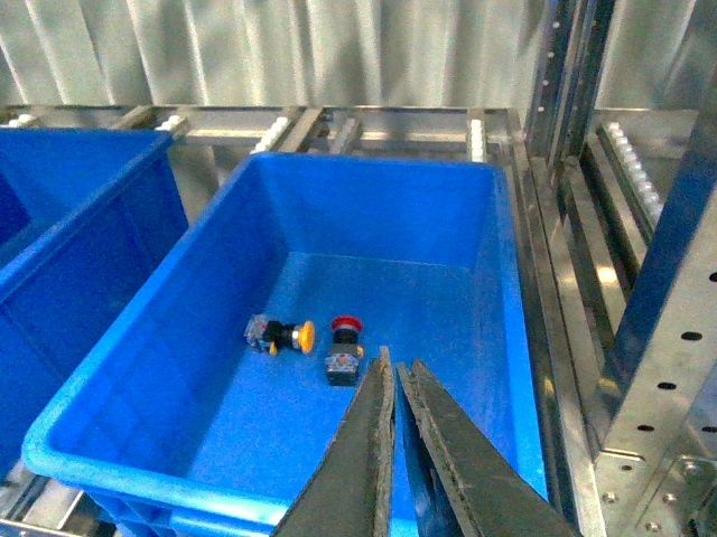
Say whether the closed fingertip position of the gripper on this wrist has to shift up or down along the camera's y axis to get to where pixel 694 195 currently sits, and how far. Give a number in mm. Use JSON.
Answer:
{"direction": "up", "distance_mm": 70}

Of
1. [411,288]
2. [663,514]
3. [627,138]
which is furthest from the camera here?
[627,138]

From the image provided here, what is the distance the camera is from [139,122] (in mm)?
1062

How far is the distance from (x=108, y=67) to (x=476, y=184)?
1174 millimetres

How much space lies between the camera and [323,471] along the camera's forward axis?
66 mm

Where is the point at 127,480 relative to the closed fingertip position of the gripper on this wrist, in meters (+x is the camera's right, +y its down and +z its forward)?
(-0.149, 0.104, 0.169)

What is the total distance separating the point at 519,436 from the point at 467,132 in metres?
0.88

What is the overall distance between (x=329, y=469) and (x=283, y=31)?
1.22 metres

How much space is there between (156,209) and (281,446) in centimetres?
40.9

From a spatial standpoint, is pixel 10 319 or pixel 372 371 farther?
pixel 10 319

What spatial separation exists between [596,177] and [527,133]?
16.7 cm

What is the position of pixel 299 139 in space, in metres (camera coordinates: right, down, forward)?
(-0.126, -0.288, 0.949)

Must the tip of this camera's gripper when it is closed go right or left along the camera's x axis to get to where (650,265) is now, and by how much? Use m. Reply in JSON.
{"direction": "right", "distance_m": 0.200}

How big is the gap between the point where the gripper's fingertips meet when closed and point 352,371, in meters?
0.41

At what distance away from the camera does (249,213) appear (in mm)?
609

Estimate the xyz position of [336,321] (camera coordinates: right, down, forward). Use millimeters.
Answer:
(-28, 60, 563)

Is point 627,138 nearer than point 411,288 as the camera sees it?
No

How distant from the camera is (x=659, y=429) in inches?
14.18

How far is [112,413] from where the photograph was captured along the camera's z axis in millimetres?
355

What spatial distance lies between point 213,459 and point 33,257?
0.27 m

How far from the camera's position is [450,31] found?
1052 millimetres

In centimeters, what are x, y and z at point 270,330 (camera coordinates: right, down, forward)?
(-10.8, 6.9, 54.4)

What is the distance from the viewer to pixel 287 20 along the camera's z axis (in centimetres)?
107.9

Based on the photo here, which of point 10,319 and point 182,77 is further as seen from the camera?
point 182,77

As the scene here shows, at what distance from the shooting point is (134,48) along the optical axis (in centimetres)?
120.4

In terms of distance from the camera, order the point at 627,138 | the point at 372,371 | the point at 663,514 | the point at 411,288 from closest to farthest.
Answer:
the point at 372,371
the point at 663,514
the point at 411,288
the point at 627,138

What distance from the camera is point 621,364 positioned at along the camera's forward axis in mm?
359
